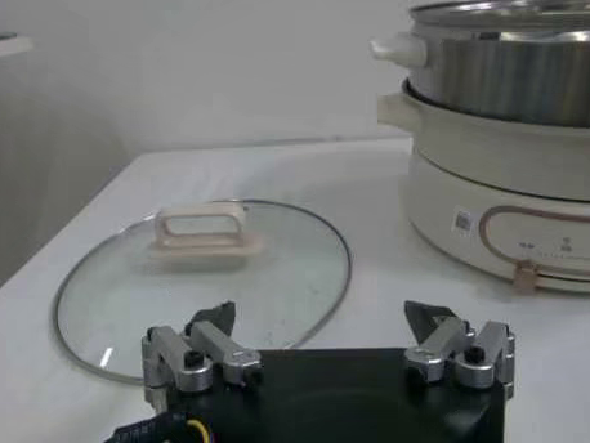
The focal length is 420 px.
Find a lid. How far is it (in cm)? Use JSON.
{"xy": [190, 260], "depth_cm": 43.4}
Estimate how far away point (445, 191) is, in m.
0.38
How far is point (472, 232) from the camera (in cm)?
36.5
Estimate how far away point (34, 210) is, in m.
0.84
